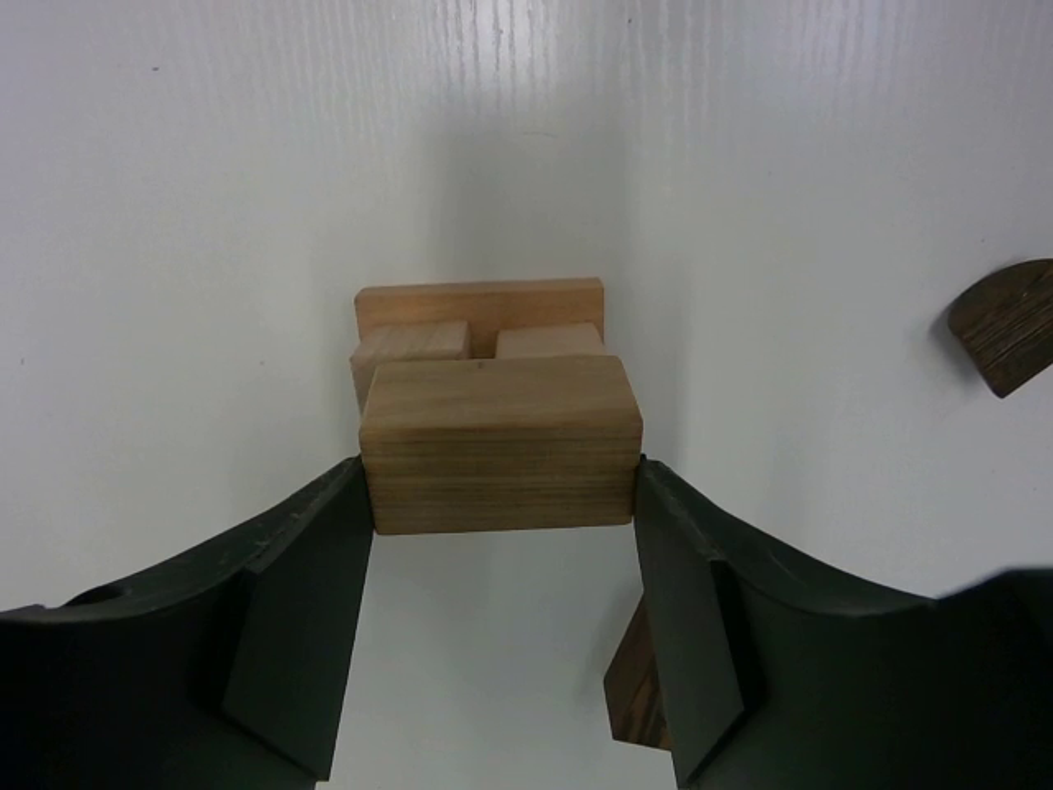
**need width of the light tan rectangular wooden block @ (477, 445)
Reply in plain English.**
To fit around the light tan rectangular wooden block @ (477, 445), the fingers should spread 3.9 cm.

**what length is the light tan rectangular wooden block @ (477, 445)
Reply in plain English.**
Judging from the image, the light tan rectangular wooden block @ (477, 445) is about 5.9 cm long.

